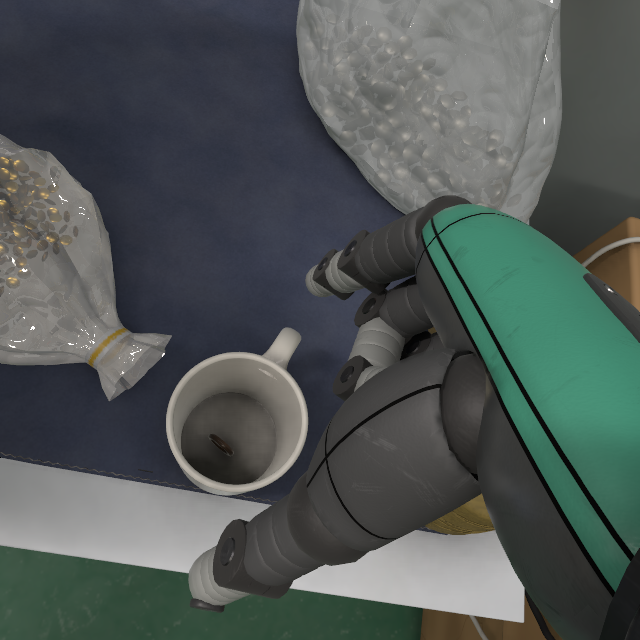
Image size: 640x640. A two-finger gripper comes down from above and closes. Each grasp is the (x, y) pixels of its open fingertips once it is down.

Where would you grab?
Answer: [[94, 337], [128, 366]]

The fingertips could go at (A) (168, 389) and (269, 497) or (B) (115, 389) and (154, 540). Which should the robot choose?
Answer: A

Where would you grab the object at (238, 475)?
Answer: [[178, 403], [276, 481]]

